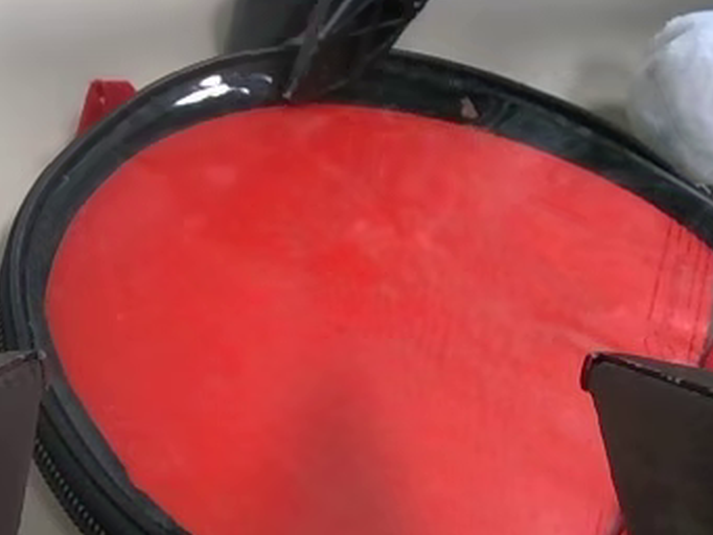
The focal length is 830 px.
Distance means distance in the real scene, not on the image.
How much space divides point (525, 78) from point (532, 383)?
0.395 feet

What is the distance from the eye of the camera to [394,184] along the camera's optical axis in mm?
216

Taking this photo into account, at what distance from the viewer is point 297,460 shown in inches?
6.11

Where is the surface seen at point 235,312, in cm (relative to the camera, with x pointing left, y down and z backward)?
(2.6, 1.0, -17.8)

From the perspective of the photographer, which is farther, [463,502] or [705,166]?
[705,166]

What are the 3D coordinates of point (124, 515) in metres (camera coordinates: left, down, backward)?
(0.040, 0.043, -0.137)

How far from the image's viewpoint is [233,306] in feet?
0.589

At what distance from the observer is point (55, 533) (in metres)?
0.147

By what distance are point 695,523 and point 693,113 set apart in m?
0.188

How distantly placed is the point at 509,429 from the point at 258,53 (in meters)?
0.121

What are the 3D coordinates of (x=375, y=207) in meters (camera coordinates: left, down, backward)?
(-0.004, -0.015, -0.210)

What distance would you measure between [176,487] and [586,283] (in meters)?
0.112

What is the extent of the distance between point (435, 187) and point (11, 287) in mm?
109

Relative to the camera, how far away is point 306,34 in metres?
0.222

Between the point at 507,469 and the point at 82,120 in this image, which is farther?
the point at 82,120

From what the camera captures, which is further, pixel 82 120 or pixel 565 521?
pixel 82 120

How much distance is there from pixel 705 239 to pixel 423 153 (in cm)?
7.3

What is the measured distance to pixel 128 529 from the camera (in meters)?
0.136

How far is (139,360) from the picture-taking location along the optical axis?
16.2cm

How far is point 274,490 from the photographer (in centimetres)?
14.9

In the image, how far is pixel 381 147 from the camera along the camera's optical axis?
0.223 m
